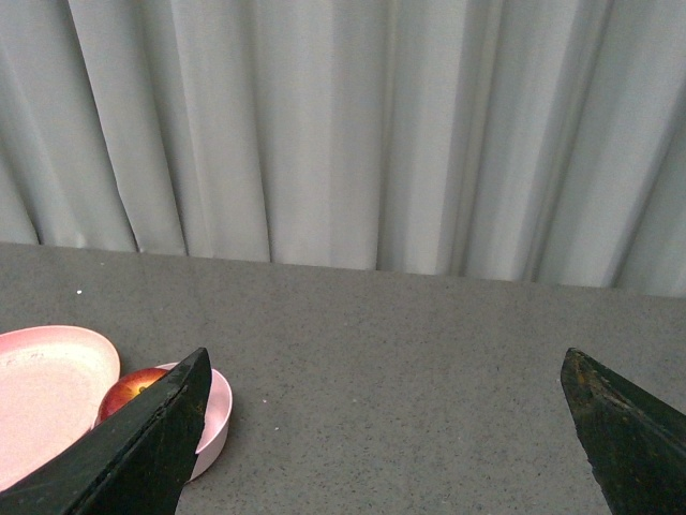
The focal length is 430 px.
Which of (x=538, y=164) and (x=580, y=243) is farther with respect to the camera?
(x=580, y=243)

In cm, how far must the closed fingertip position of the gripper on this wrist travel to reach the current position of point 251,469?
35.2

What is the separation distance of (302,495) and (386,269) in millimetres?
419

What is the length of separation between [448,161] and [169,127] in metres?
0.406

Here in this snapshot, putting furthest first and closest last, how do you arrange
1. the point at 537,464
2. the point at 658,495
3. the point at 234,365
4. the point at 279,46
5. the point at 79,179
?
1. the point at 79,179
2. the point at 279,46
3. the point at 234,365
4. the point at 537,464
5. the point at 658,495

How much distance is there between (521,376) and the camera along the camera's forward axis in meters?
0.496

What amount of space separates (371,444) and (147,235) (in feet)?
1.651

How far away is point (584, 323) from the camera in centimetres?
58.0

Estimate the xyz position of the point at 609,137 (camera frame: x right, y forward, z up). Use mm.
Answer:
(364, 580, 171)

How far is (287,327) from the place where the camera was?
1.858 ft

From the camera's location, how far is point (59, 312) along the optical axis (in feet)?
1.951

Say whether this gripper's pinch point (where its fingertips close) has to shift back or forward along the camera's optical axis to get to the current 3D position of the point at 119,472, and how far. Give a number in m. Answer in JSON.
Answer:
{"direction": "back", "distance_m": 0.035}

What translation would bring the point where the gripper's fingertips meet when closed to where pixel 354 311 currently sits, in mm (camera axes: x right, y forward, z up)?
(7, 496, -46)

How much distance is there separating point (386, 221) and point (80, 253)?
52.9 cm

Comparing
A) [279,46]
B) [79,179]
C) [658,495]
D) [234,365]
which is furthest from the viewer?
[79,179]

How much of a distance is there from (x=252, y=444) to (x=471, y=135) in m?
0.487

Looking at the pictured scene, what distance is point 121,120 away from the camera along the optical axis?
0.582 meters

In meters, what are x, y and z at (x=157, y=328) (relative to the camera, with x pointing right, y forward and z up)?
(-0.248, 0.566, -0.088)

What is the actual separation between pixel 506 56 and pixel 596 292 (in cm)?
36.9

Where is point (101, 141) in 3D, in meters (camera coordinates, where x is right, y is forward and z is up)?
(-0.360, 0.629, 0.181)

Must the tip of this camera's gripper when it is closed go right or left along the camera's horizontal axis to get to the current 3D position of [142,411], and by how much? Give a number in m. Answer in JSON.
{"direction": "left", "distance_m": 0.044}

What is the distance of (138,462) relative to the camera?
70 millimetres

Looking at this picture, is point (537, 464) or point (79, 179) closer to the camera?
point (537, 464)

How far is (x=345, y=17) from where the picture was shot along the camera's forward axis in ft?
1.661

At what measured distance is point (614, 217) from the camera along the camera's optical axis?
0.621m

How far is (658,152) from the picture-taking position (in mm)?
566

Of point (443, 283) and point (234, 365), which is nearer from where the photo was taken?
point (234, 365)
